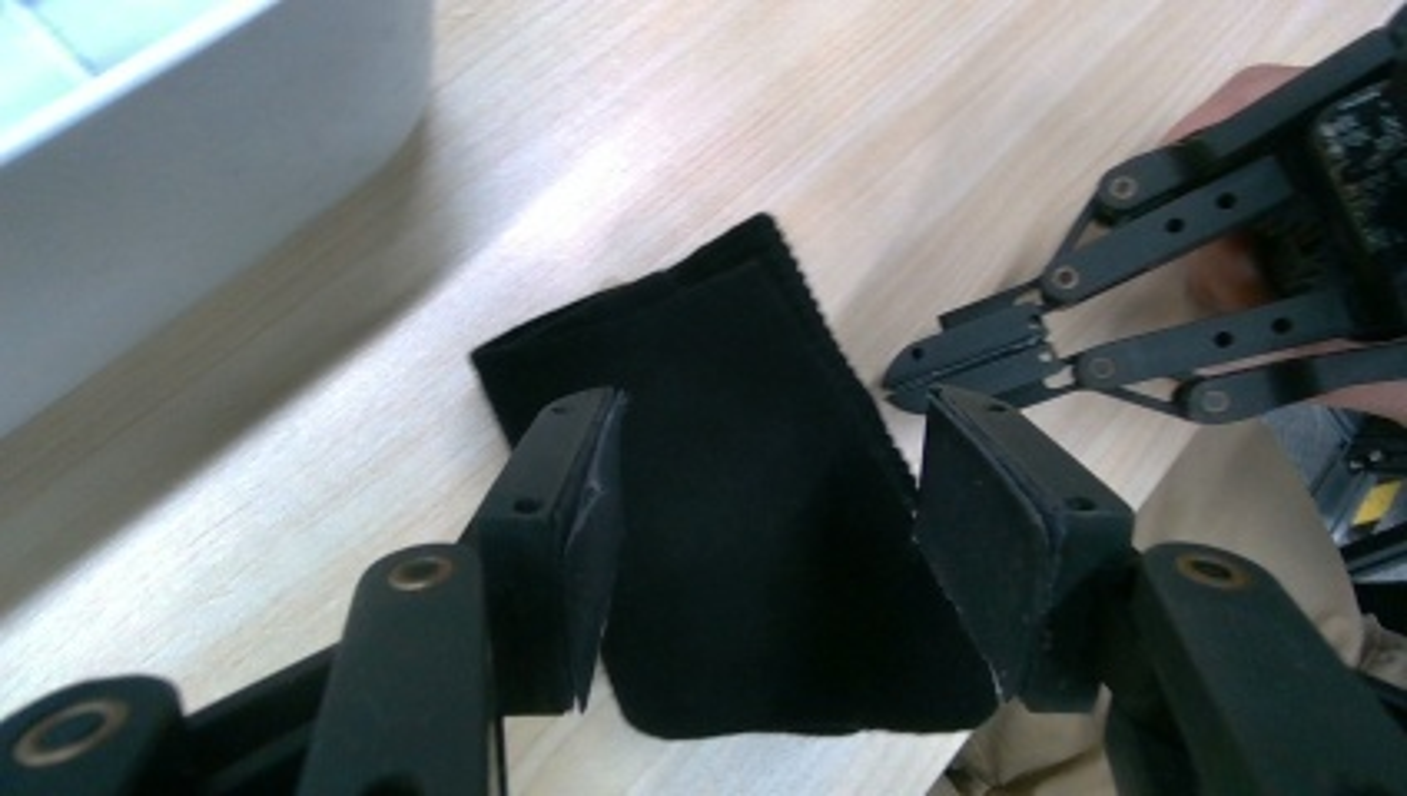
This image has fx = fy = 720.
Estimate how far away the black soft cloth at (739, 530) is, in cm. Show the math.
Real span: about 11.6 cm
Opposite edges: (634, 284), (825, 730)
Span in pixels = sqrt((825 - 634)^2 + (730 - 284)^2) = 485 px
Distance from the camera = focal length * real span / span in pixels = 720 * 11.6 / 485 = 17.2 cm
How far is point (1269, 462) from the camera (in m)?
0.337
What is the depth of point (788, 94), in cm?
19.4
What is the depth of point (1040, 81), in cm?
22.3
